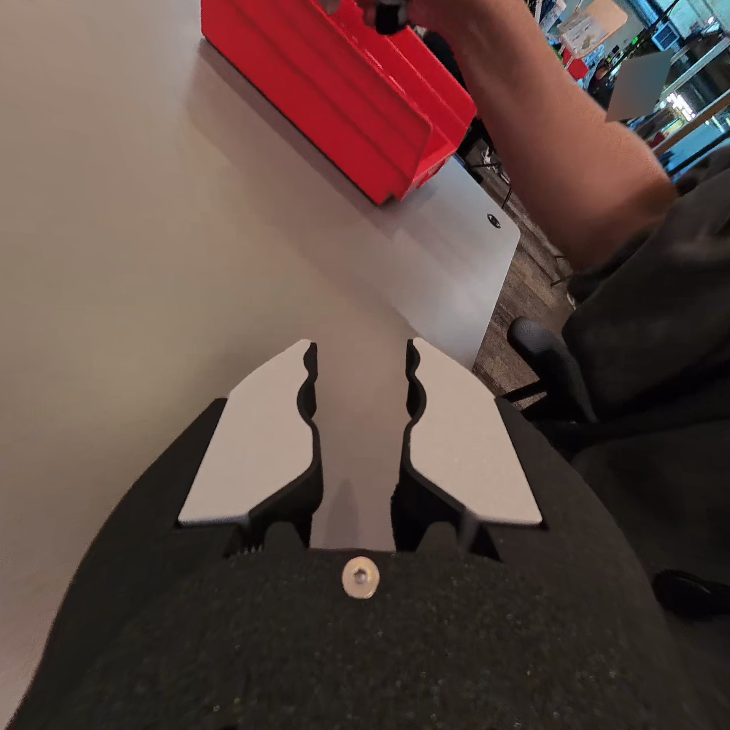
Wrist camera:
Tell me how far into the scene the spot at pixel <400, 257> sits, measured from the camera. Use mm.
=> About 357 millimetres.
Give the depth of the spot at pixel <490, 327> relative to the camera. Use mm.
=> Looks like 1749 millimetres.
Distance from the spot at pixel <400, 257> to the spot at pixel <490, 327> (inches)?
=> About 61.0 inches.
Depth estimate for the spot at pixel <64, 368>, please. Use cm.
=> Close to 15.9 centimetres.
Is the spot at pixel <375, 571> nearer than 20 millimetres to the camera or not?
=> Nope.
